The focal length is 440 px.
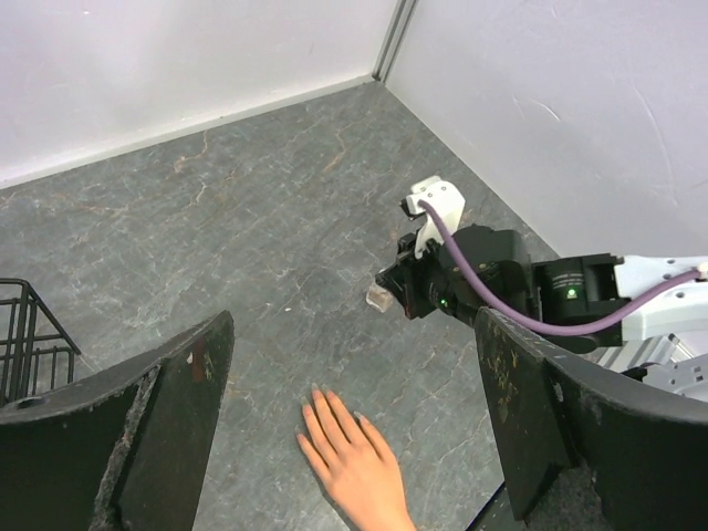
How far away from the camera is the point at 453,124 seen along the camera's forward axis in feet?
3.033

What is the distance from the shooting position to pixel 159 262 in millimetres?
583

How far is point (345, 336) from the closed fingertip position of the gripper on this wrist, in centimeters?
46.2

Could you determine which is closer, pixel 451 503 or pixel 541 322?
pixel 541 322

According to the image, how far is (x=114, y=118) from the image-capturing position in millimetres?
637

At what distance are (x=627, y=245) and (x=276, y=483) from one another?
27.85 inches

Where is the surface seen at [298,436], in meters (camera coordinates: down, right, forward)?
(0.201, -0.074, 0.512)

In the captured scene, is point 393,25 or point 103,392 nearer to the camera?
point 103,392

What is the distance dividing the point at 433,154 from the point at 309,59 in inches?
11.88

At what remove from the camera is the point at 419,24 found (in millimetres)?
880

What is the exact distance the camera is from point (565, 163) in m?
0.791

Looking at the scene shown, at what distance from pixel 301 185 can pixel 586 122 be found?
500 millimetres

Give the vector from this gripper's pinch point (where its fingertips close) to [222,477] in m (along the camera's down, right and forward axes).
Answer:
(0.212, -0.149, 0.322)

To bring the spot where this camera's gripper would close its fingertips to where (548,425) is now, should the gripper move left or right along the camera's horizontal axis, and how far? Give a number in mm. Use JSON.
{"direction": "right", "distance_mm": 42}

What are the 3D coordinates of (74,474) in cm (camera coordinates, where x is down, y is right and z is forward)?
(3.1, -4.3, 6.5)

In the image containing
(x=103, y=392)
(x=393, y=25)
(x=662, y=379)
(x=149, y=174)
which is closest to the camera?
(x=103, y=392)

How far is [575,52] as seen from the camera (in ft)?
2.304

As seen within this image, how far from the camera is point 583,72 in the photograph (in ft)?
2.318

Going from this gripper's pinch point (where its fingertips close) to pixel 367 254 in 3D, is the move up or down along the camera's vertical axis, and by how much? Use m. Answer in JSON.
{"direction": "up", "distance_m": 0.037}

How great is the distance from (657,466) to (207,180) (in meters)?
0.698

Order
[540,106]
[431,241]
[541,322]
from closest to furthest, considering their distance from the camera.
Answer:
1. [541,322]
2. [431,241]
3. [540,106]

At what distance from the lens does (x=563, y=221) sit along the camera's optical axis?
0.843 meters

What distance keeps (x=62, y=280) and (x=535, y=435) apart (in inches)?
23.56

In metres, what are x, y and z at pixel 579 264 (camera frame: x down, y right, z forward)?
(-0.002, 0.199, 0.393)

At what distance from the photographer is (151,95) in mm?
652

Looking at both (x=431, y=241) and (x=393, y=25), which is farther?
(x=393, y=25)

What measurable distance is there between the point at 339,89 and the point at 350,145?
0.167 meters
